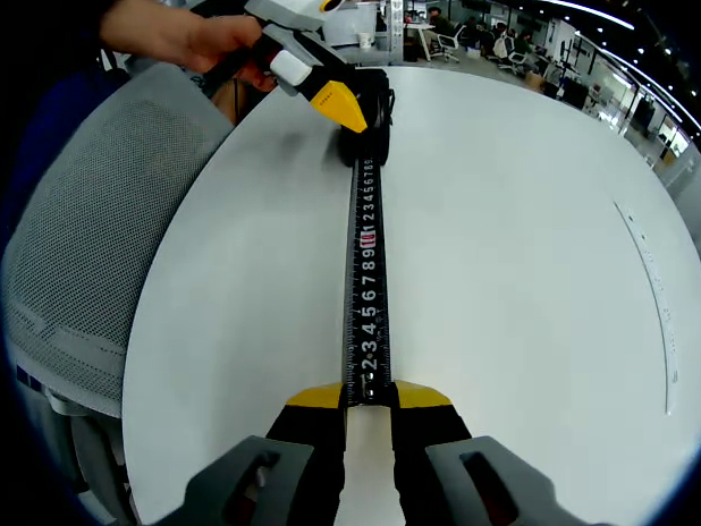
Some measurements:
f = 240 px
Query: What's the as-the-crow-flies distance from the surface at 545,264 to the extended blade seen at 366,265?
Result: I'd say 0.15 metres.
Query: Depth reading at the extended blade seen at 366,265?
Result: Close to 0.15 metres.
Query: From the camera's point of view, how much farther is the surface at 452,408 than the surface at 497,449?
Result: 0.03 metres.
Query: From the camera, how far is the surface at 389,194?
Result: Around 0.20 metres.
